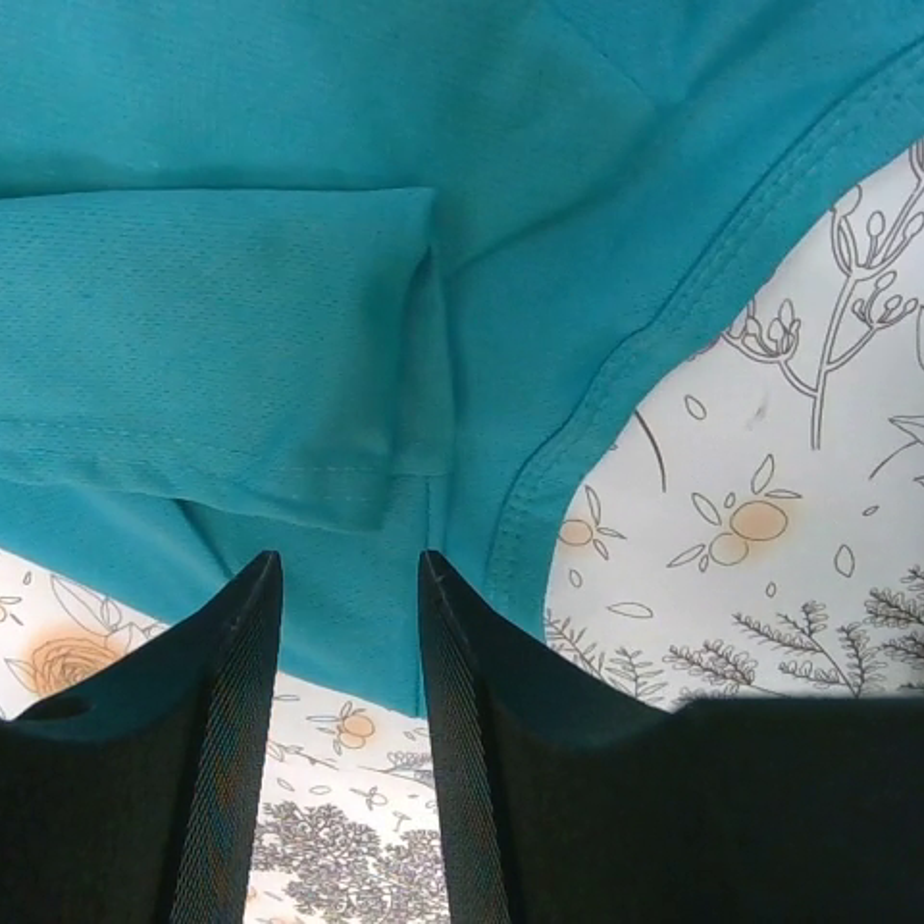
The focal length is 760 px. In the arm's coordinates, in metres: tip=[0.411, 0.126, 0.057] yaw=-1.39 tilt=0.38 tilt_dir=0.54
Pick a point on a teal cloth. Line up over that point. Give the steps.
Teal cloth: at (168, 289)
Where the gripper would land: (363, 509)
Gap right in the picture: about -0.044 m
Gap up in the picture: about 0.045 m
Picture right, in the arm's axes = (cos(yaw), sin(yaw)) = (cos(-1.39), sin(-1.39)) = (0.180, -0.984)
Picture up, in the arm's axes = (-sin(yaw), cos(yaw)) = (0.984, 0.180)
Move = gap right * picture right + gap up * picture up = -0.044 * (0.180, -0.984) + 0.045 * (0.984, 0.180) = (0.036, 0.051) m
Goal = tip + move = (0.411, 0.126) + (0.036, 0.051) = (0.447, 0.177) m
Length of the move = sqrt(0.036^2 + 0.051^2) = 0.062 m
Already lined up (within 0.02 m)? 0.062 >= 0.02, so no
